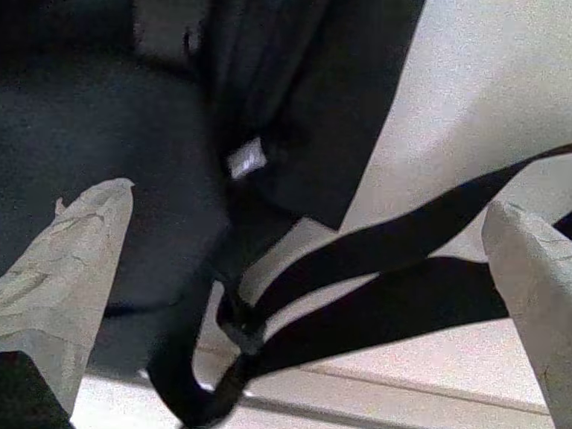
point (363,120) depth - 0.23 m
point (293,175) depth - 0.24 m
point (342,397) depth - 0.28 m
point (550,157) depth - 0.28 m
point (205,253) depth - 0.21 m
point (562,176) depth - 0.28 m
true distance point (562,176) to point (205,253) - 0.21 m
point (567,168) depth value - 0.28 m
